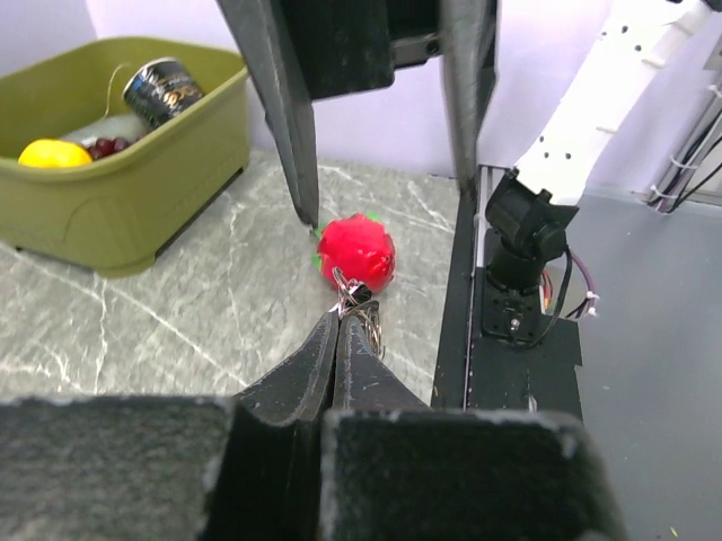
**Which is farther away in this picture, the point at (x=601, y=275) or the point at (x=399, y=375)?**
the point at (x=601, y=275)

